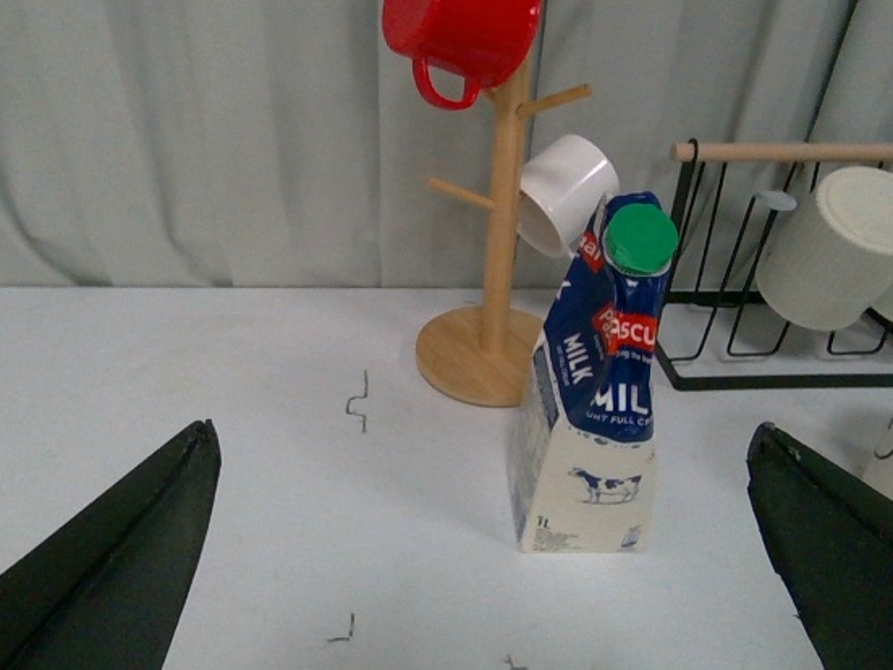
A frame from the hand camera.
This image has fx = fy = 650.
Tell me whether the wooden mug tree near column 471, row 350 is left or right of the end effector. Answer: right
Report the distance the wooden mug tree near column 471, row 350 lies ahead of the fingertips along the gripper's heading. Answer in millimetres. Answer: 353mm
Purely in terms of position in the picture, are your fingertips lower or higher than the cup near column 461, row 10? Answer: lower
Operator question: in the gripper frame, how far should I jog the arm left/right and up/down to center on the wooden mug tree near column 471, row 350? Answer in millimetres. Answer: 40mm right and 234mm down
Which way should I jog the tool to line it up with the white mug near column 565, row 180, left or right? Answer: right
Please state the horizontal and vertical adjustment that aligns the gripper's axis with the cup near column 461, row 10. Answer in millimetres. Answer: 18mm right and 27mm up
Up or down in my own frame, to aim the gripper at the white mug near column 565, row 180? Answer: down
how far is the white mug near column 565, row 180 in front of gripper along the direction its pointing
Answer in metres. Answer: 0.358m
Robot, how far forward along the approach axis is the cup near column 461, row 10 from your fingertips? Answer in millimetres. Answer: 298mm
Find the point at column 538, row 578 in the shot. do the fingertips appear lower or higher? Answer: higher
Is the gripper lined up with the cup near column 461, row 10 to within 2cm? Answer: no
